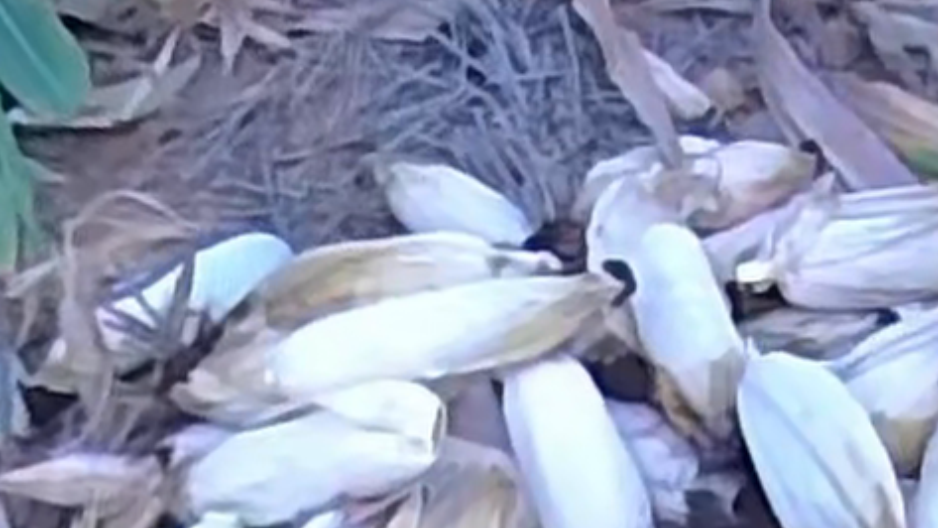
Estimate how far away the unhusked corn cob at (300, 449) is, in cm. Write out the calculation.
Edge pixels: (180, 497), (445, 418)
Real size ~ 17.0 cm
Size in pixels = sqrt((445 - 180)**2 + (497 - 418)**2) = 277 px
Focal length ~ 1580 px
Distance from the camera = focal length * real size / size in pixels = 1580 * 17.0 / 277 = 97.0 cm
